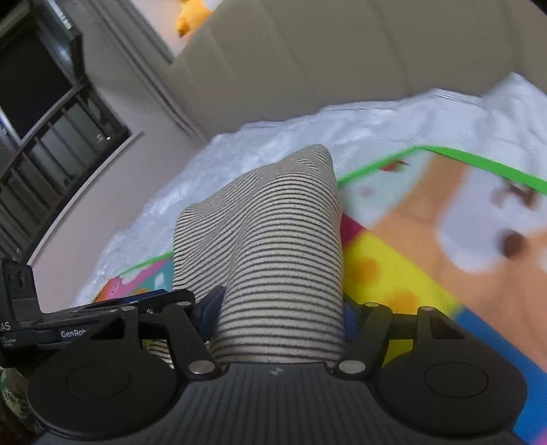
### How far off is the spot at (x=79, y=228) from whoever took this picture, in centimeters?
125.6 cm

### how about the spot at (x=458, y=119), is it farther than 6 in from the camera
yes

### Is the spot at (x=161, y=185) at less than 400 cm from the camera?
yes

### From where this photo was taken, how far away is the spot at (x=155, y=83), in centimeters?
129.5 cm

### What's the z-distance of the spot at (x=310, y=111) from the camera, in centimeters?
47.0 cm

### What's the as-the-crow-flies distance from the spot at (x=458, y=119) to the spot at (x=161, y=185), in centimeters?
162.9 cm

